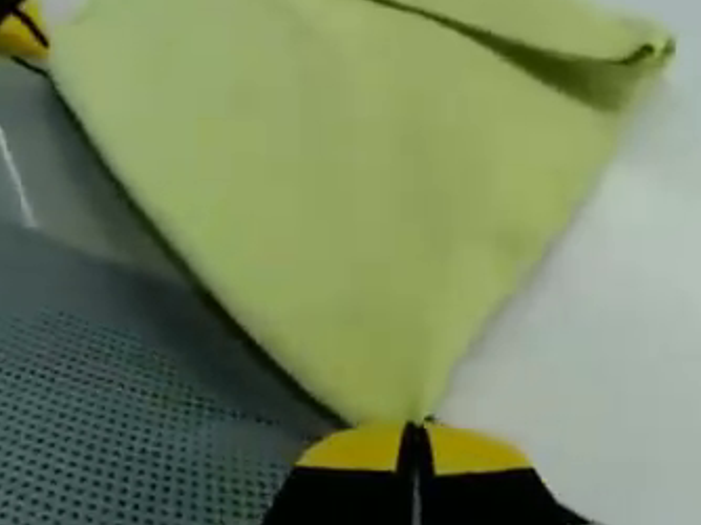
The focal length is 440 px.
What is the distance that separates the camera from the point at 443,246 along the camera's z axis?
0.137 meters

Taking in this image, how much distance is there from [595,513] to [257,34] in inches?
9.13

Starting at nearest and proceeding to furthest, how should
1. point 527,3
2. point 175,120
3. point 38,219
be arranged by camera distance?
point 527,3 → point 175,120 → point 38,219

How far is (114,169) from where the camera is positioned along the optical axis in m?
0.193

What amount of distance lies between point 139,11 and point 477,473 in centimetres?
29.4

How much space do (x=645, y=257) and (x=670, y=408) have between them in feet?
0.163

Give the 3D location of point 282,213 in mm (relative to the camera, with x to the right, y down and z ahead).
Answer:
(-25, -17, 158)

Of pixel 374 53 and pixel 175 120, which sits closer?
pixel 374 53

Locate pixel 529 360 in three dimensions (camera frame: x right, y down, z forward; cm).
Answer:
(5.3, 3.0, 12.4)

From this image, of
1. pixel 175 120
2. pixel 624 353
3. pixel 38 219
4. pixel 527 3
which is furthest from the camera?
pixel 38 219

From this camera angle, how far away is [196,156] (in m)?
0.178

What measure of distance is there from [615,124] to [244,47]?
0.163 m

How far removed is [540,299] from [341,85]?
10.8cm

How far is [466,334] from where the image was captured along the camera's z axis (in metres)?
0.130

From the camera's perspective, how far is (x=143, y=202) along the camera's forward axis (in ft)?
0.592

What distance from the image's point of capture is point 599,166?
0.420ft

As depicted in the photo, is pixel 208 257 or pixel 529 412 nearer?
pixel 529 412

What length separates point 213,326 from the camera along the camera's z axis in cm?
16.6

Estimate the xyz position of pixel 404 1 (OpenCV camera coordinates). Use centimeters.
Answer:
(2.0, -10.9, 16.3)

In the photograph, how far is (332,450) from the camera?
94 mm

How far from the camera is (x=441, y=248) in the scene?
0.137 metres

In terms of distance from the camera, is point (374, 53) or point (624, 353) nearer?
point (624, 353)

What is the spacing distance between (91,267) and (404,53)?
17.4 centimetres
